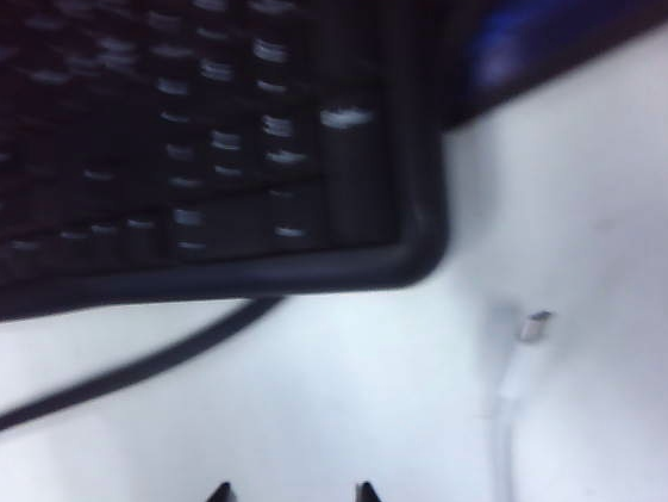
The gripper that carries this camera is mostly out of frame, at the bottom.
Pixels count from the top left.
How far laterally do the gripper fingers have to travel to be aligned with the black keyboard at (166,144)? 5.0cm to the left
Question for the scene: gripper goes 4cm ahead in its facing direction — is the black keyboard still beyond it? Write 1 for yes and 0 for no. 1
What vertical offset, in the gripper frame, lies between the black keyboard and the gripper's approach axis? 2.8cm up
